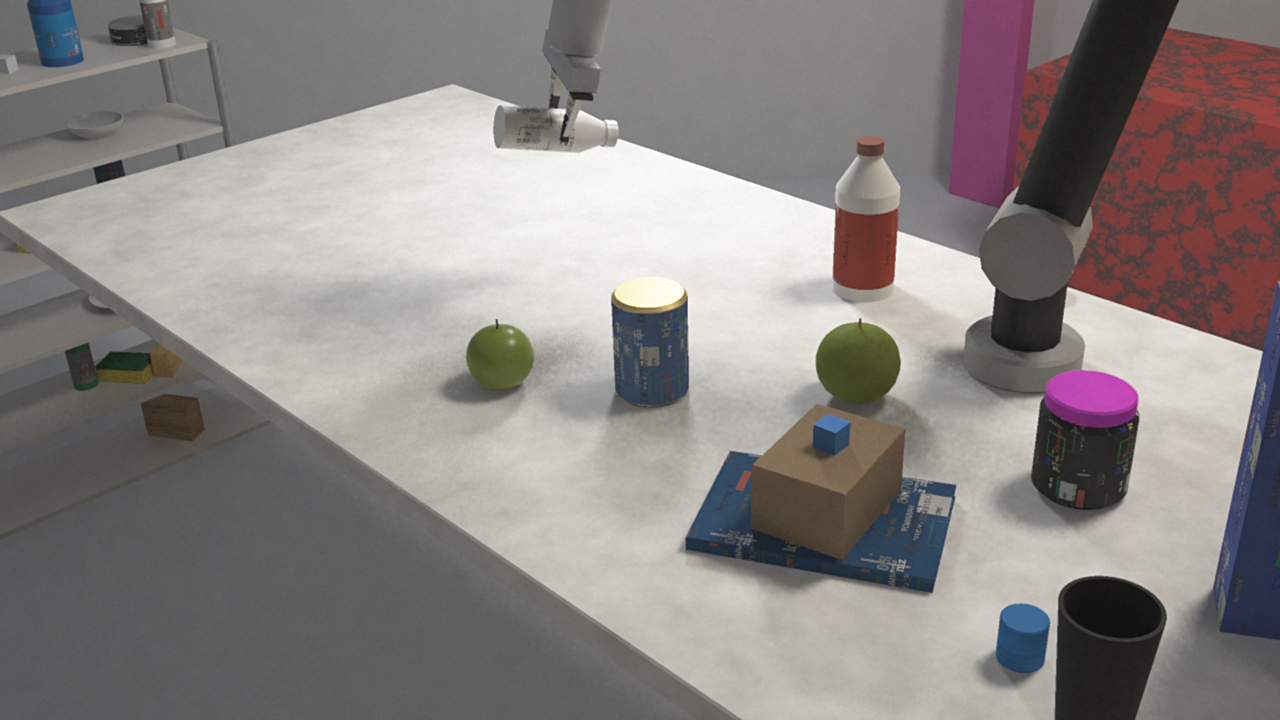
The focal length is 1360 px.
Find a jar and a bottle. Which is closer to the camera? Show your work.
Jar: pixel (1085, 439), depth: about 112.5 cm
Bottle: pixel (866, 226), depth: about 148.3 cm
Comparison: 112.5 < 148.3
Closer to the camera: jar
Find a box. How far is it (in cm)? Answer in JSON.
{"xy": [827, 484], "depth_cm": 107.4}
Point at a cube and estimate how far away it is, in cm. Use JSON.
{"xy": [831, 434], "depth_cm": 110.3}
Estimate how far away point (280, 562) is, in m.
2.387
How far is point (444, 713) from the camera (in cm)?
204.2
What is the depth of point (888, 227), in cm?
149.0
